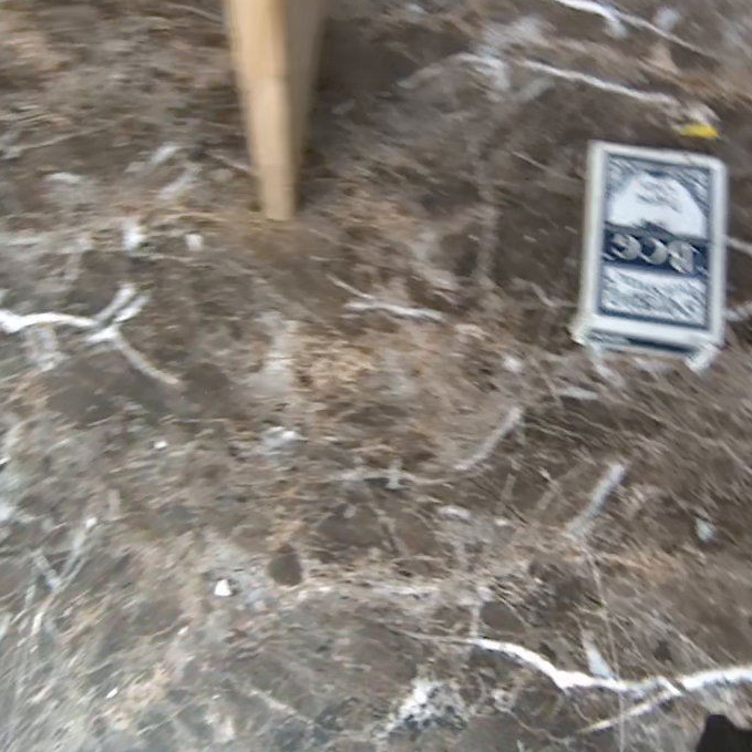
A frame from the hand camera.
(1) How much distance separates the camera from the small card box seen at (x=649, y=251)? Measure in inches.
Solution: About 14.1 in
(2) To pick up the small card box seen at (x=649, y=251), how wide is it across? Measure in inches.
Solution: About 2.7 in
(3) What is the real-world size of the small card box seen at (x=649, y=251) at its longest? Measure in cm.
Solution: About 9.6 cm
